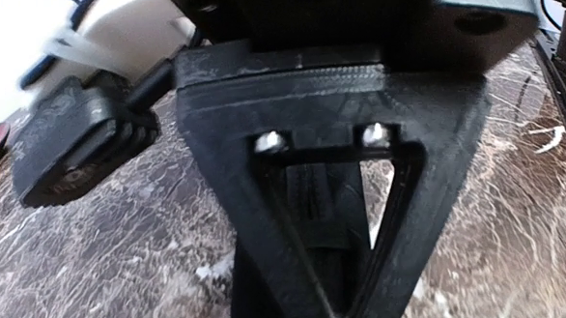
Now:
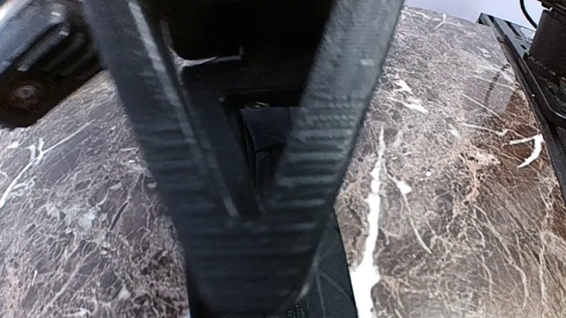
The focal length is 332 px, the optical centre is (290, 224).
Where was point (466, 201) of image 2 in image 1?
[479, 178]
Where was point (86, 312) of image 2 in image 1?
[138, 259]
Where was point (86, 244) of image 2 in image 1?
[144, 209]
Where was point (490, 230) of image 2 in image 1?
[501, 203]
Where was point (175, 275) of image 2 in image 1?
[217, 231]
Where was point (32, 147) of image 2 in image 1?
hidden
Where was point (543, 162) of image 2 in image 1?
[562, 149]
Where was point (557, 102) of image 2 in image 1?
out of view
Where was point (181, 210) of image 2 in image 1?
moved
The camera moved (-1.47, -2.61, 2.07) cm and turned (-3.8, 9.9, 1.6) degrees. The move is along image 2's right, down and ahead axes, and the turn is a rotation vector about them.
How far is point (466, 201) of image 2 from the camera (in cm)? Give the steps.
Match in image 1: (479, 178)
Lens distortion: too large to triangulate
Depth by eye ≈ 14.8 cm
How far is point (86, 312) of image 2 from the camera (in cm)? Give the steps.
Match in image 1: (138, 259)
Lens distortion: too large to triangulate
Depth by eye ≈ 11.6 cm
